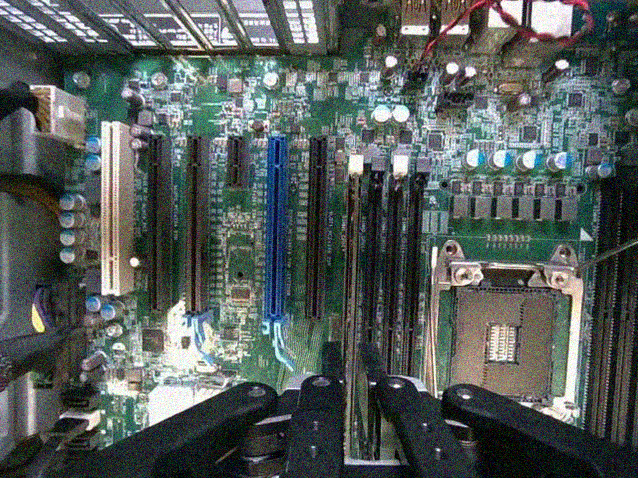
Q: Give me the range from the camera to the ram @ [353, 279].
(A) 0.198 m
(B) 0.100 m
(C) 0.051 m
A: (A) 0.198 m
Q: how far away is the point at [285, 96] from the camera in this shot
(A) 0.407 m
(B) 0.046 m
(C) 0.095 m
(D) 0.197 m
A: (D) 0.197 m
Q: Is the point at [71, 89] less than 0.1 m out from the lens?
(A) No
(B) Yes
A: (A) No
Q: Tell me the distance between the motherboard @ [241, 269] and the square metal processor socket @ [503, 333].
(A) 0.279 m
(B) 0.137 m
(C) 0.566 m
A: (B) 0.137 m
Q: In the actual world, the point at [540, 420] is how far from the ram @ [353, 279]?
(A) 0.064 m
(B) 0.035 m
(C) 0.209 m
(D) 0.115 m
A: (D) 0.115 m
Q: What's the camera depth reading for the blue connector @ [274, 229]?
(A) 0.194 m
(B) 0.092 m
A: (A) 0.194 m
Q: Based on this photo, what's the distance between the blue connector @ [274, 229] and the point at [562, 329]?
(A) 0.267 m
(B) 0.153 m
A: (B) 0.153 m
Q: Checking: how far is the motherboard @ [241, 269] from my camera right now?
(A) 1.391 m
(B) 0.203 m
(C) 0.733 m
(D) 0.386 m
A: (B) 0.203 m
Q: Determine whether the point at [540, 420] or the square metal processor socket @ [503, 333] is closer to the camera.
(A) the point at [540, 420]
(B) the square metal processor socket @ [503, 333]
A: (A) the point at [540, 420]
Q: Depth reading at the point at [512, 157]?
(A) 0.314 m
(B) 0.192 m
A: (B) 0.192 m
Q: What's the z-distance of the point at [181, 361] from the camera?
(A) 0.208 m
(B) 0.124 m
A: (A) 0.208 m
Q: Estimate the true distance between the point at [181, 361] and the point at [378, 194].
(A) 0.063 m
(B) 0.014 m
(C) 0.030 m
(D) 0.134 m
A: (D) 0.134 m
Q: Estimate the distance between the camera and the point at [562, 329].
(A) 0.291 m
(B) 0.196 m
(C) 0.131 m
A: (B) 0.196 m
